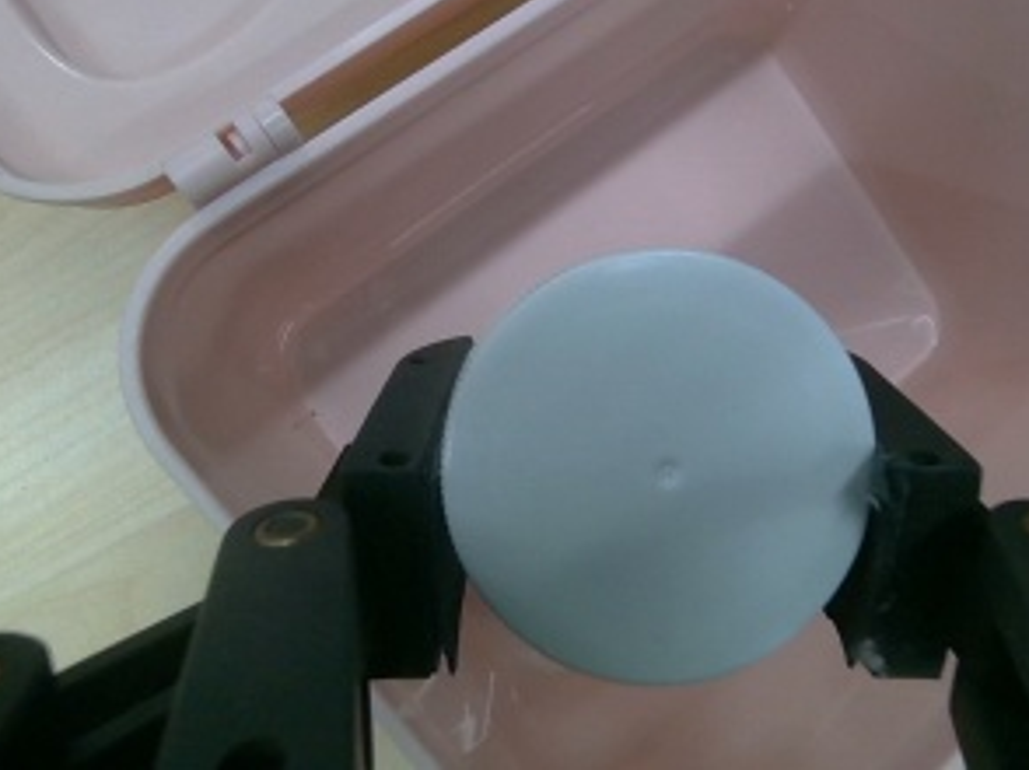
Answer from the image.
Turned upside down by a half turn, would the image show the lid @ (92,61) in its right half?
Yes.

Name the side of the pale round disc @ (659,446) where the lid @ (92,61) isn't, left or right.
Right.

